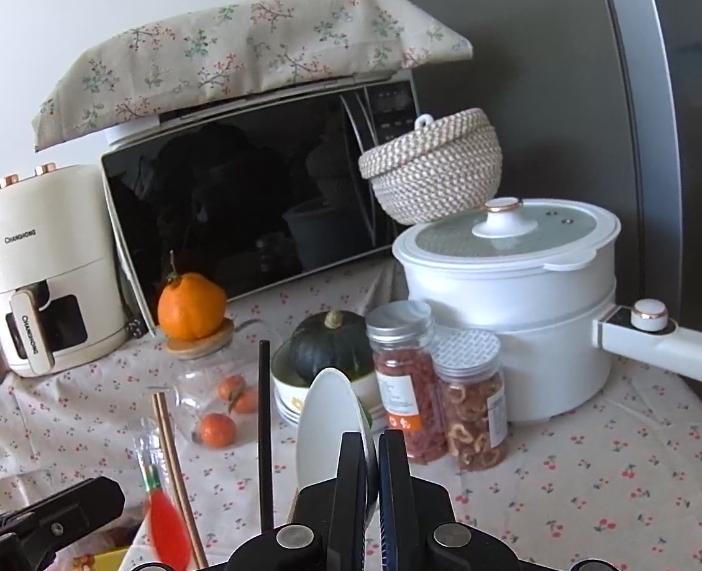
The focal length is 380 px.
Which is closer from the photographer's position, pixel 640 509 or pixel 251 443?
pixel 640 509

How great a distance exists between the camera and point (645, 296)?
57.2 cm

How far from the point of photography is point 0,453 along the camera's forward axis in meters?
0.52

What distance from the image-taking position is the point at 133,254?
55.8 cm

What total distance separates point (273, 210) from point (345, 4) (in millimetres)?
316

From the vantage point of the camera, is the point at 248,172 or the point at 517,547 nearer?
the point at 517,547

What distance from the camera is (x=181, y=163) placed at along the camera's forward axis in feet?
1.83

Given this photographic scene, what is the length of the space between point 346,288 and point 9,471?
2.085ft

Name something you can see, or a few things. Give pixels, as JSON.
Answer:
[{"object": "white spoon", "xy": [330, 430]}]

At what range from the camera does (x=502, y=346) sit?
0.39 metres

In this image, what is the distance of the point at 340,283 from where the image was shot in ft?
2.39

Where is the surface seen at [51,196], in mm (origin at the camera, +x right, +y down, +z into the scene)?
(-432, -136, 554)

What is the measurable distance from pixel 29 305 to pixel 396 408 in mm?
495

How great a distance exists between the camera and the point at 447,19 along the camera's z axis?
0.78m

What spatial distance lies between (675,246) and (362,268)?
0.48m

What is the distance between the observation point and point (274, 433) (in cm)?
51.4

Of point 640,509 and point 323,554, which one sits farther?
point 640,509

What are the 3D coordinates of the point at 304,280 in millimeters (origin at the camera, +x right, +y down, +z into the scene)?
(-72, -8, 710)
